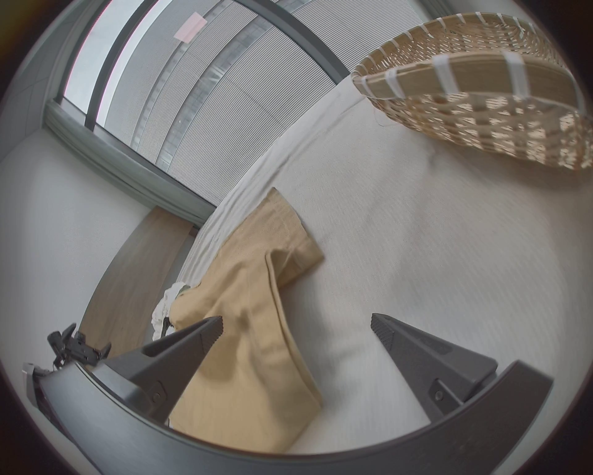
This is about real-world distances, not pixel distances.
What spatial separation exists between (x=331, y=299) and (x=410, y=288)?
54mm

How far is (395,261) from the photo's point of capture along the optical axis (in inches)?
3.47

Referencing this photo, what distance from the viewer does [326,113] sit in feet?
1.280

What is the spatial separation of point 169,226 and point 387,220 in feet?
4.993

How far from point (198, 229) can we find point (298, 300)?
152.0cm

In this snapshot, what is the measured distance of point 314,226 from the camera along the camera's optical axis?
0.548 ft

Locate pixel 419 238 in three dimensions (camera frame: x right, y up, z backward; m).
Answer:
(0.075, 0.000, -0.082)

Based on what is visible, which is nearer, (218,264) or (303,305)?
(303,305)

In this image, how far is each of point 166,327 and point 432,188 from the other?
0.733 m

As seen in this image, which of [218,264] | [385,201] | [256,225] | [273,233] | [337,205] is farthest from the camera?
[218,264]

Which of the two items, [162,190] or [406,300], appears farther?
[162,190]

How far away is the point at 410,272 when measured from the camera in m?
0.078

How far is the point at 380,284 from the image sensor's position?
0.290 feet

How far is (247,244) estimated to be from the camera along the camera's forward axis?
0.917 feet

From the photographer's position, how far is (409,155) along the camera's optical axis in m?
0.116

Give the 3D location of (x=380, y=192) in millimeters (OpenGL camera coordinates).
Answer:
(72, 38, -123)

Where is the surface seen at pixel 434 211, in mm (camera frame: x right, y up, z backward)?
(88, 17, -82)

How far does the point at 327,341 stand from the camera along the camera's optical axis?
93 millimetres

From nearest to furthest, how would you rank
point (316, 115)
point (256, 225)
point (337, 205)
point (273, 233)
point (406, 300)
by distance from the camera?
1. point (406, 300)
2. point (337, 205)
3. point (273, 233)
4. point (256, 225)
5. point (316, 115)

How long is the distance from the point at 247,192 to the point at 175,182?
1068 mm

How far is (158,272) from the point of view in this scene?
88.4cm

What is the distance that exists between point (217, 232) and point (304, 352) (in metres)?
0.570

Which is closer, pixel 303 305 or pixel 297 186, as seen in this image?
pixel 303 305
